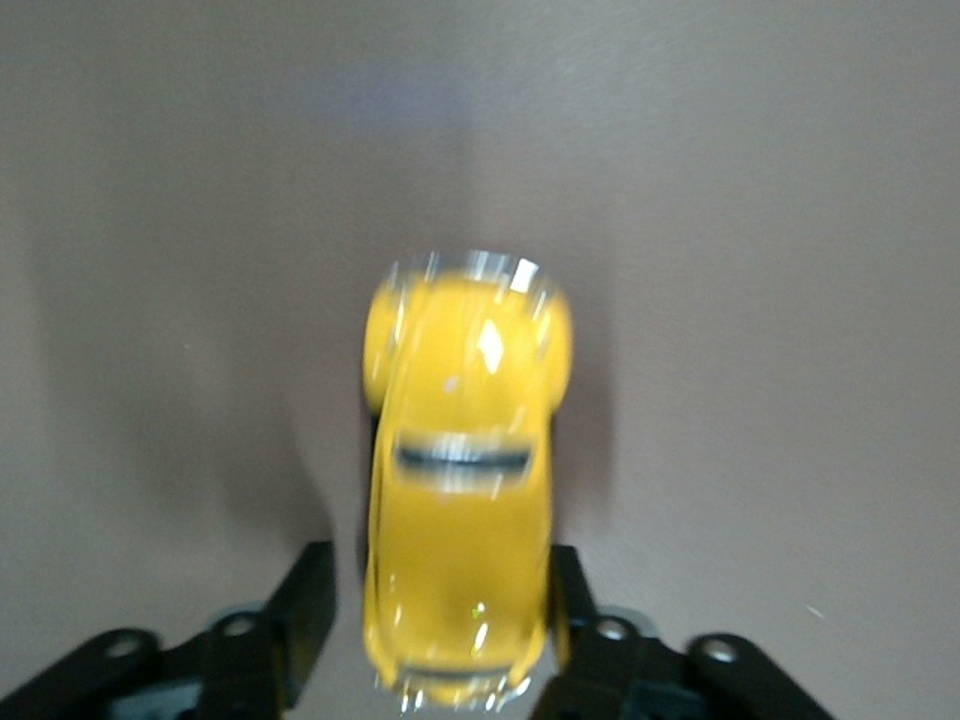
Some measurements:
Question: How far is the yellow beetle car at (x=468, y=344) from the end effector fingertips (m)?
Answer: 0.074m

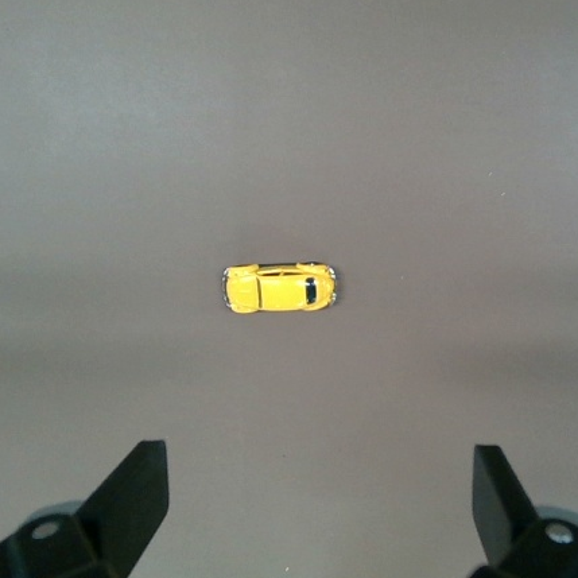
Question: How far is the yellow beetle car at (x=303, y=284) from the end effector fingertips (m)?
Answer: 0.337m

